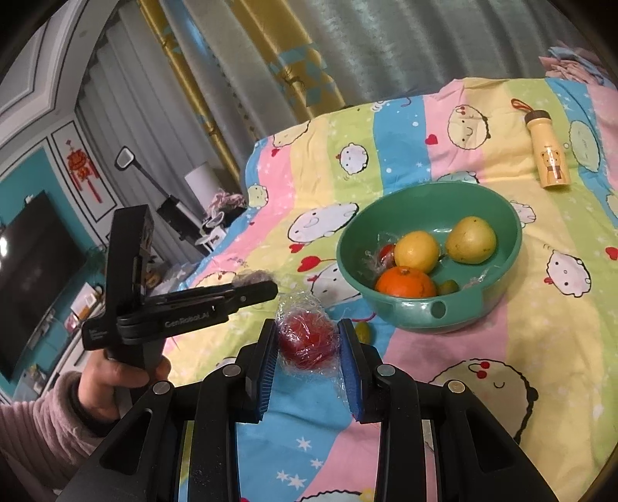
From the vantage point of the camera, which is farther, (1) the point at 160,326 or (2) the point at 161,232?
(2) the point at 161,232

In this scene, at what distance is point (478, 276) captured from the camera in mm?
224

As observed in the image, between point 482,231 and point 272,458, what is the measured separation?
0.320m

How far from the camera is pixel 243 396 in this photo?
68 mm

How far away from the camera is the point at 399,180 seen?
1.581 ft

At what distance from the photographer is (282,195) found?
671mm

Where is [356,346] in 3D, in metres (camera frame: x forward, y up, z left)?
(0.090, -0.033, -0.020)

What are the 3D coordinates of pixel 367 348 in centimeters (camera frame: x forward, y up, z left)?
(9.2, -3.5, -2.5)

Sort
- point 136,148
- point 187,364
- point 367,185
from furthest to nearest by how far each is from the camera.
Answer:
point 136,148
point 367,185
point 187,364

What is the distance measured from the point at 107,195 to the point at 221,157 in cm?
171.7

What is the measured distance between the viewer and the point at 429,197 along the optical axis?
0.950ft

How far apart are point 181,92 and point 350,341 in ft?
5.117

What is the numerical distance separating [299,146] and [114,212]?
550 millimetres

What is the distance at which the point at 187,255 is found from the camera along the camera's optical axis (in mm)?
1944

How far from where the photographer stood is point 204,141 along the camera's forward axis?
1.172 m

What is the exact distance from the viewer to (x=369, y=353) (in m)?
0.088

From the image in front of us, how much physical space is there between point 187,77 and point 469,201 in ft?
4.496

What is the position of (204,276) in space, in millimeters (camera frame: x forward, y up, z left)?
(551, -31, 255)

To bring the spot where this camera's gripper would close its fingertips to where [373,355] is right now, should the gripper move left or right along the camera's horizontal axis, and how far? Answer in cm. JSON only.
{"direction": "right", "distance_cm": 2.5}

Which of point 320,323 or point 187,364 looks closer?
point 320,323

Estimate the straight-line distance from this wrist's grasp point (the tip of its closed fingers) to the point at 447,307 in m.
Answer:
0.100

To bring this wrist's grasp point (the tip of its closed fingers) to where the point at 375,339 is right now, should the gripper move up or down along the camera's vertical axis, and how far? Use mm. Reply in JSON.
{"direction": "down", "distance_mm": 44}

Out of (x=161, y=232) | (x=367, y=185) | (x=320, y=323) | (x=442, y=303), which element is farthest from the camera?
(x=161, y=232)

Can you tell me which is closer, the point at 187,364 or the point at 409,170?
the point at 187,364

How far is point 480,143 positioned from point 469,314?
397mm

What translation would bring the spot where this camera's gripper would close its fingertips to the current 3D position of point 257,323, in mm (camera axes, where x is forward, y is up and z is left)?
(215, -52, 75)

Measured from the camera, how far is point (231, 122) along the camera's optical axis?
967mm
